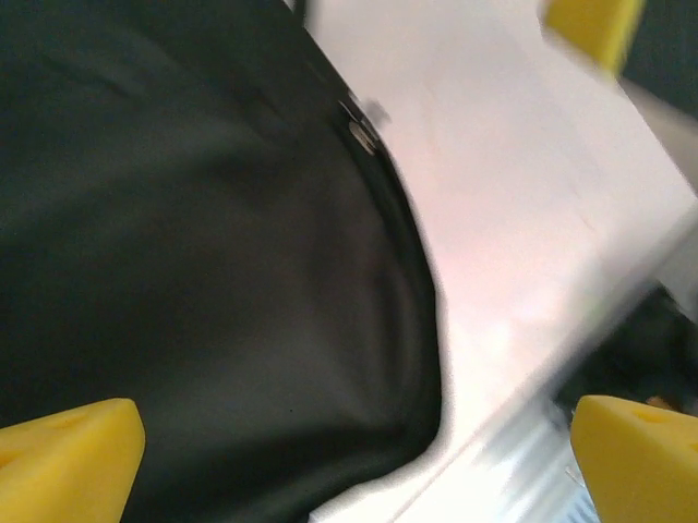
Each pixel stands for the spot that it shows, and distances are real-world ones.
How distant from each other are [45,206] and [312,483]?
172 millimetres

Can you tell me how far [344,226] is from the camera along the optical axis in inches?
9.90

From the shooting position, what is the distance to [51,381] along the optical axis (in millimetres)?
173

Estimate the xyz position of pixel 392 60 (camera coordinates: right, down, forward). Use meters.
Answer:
(0.041, -0.195, 0.419)

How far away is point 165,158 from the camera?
0.197m

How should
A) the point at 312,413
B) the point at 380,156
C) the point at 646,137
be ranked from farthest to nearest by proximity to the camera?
the point at 646,137 → the point at 380,156 → the point at 312,413

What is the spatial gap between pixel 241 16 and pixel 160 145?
11.4 cm

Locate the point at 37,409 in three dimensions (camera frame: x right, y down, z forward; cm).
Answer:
(-12.5, 6.0, 17.0)

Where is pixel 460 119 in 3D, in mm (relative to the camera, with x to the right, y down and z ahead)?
(111, -141, 430)

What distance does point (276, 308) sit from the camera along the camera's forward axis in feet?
0.716

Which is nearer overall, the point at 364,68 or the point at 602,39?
the point at 602,39

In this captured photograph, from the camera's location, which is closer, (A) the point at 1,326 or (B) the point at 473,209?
(A) the point at 1,326

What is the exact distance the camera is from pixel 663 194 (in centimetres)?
51.3

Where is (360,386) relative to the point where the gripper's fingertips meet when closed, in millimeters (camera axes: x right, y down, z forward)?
(4, 35, 142)

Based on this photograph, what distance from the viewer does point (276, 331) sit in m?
0.216

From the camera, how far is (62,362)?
0.175 m

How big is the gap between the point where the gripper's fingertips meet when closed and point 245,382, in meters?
0.125

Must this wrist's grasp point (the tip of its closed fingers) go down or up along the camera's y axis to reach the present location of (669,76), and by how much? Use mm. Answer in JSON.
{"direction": "up", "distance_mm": 88}

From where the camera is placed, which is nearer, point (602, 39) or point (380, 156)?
point (602, 39)

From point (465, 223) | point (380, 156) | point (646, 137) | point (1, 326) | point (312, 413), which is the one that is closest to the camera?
point (1, 326)

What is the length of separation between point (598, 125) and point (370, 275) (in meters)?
0.410

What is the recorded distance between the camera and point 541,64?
1.622 feet

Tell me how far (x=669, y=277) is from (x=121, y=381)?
545 millimetres

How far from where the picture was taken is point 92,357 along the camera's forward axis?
179 millimetres

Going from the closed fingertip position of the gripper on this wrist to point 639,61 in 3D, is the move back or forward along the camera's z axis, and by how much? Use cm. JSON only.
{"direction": "forward", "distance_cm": 3.3}

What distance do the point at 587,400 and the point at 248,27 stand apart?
0.261m

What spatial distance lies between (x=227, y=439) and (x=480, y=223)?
0.298 m
